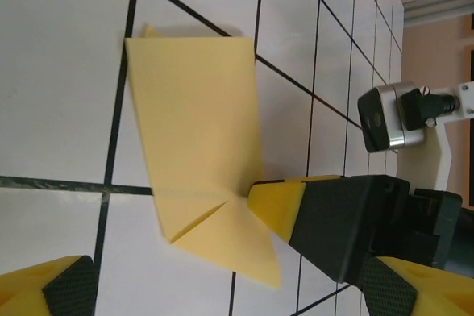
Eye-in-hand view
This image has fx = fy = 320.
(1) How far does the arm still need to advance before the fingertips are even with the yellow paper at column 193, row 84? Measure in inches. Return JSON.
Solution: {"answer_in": 4.3}
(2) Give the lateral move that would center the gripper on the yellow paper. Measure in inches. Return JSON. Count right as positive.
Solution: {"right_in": -0.8}
